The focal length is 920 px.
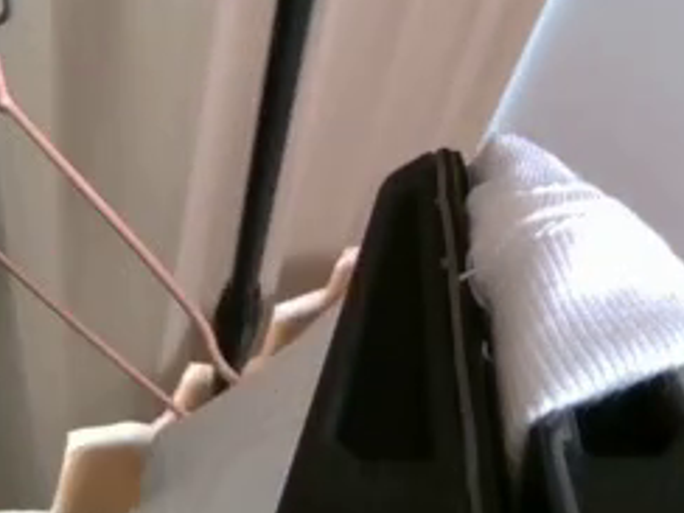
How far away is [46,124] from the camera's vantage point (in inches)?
30.03

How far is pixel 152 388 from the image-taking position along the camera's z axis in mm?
1183

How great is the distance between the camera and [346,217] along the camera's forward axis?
4.137ft

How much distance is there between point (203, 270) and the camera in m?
1.115

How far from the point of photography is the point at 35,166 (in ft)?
2.592

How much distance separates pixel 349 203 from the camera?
1236mm
